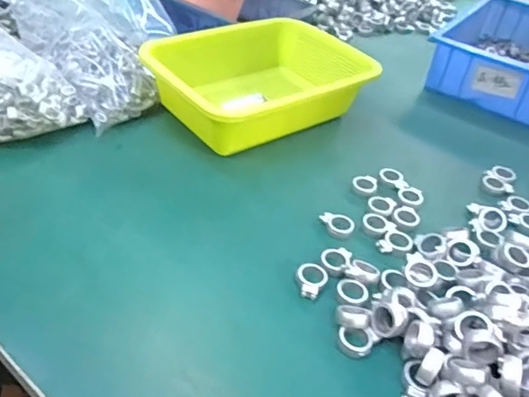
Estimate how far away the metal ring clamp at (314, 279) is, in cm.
43.3
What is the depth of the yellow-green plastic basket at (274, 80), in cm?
64.9
